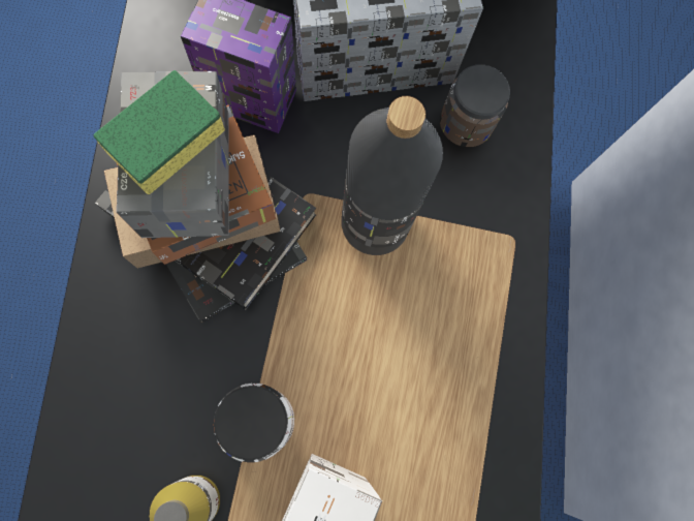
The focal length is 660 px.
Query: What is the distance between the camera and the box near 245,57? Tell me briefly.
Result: 0.699m from the camera.
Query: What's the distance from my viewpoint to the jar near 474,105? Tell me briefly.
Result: Close to 0.776m.
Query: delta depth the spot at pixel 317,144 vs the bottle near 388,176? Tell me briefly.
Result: Roughly 0.274m farther from the camera.
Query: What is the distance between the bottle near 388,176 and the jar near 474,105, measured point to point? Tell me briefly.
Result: Best guess: 0.248m.
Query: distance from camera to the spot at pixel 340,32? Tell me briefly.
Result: 0.726m, roughly.
